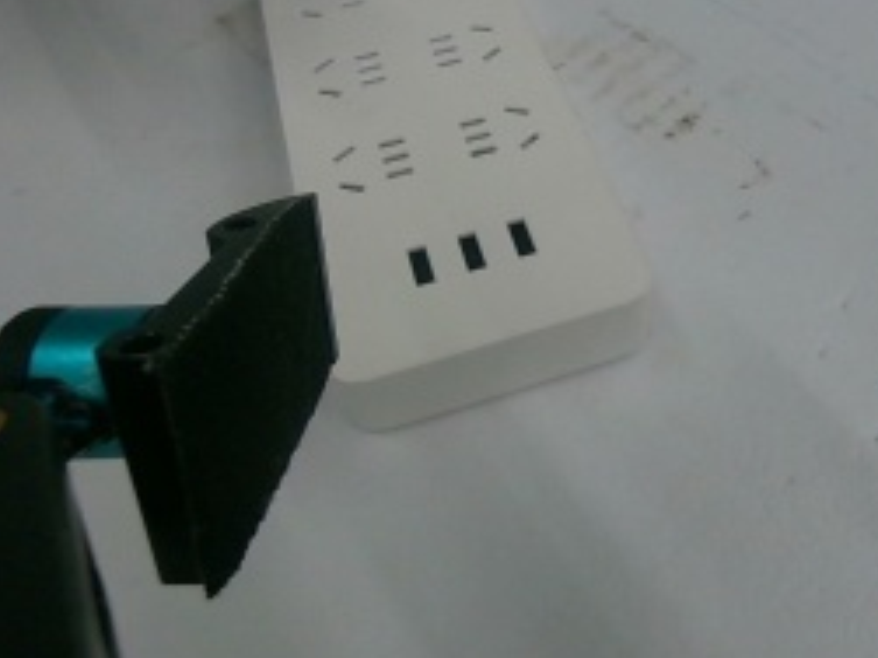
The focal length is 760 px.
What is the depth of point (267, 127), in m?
0.274
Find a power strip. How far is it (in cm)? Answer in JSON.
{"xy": [487, 271], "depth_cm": 20.1}
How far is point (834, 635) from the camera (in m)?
0.177
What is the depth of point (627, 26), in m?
0.302
